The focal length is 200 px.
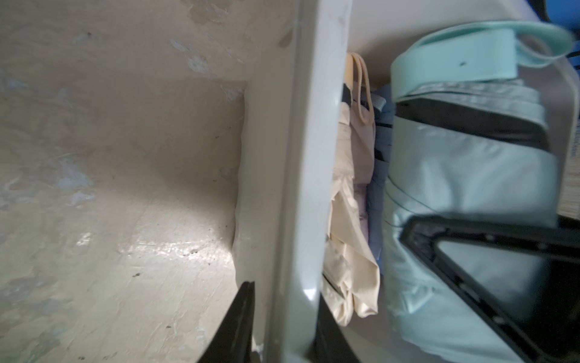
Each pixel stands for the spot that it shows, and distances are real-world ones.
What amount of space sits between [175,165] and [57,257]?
0.097 metres

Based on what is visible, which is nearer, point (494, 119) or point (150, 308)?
point (494, 119)

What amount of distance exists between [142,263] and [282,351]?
152mm

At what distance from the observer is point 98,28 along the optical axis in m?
0.139

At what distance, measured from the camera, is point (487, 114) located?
0.090m

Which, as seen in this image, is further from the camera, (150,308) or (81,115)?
(150,308)

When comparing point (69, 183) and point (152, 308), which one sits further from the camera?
point (152, 308)

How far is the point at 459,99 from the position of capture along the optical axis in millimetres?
96

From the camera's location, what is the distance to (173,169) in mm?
169

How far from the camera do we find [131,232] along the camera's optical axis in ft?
0.526

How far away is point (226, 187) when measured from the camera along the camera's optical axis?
190 millimetres

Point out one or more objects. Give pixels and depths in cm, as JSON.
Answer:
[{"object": "mint-green umbrella", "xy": [471, 172], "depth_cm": 9.6}]

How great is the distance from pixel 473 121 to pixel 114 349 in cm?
28.0

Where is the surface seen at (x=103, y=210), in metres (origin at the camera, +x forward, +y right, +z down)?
(0.151, -0.132, 0.024)

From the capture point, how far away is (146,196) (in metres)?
0.162

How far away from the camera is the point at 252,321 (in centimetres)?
7.4

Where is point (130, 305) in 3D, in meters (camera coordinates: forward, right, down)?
(0.165, -0.122, 0.099)

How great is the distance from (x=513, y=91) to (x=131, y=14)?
22.9 centimetres
